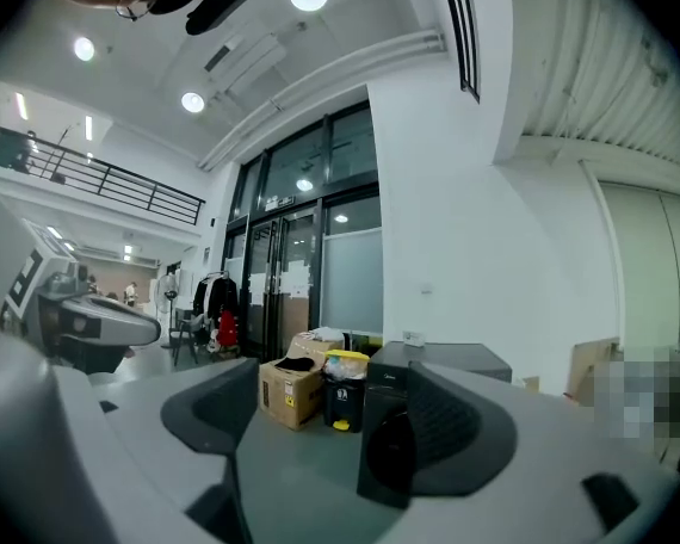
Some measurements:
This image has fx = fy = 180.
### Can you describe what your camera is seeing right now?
I see a wide, fisheye view of a white-walled indoor space with a railed upper level, dark-framed glass doors, a clothes rack, cardboard boxes, a bin and a dark front-loading appliance, with my grey gripper in the foreground.

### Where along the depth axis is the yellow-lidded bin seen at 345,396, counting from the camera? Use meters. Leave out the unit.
1.26

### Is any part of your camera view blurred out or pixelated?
Yes, a patch near the right edge is pixelated.

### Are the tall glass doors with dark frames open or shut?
They look shut.

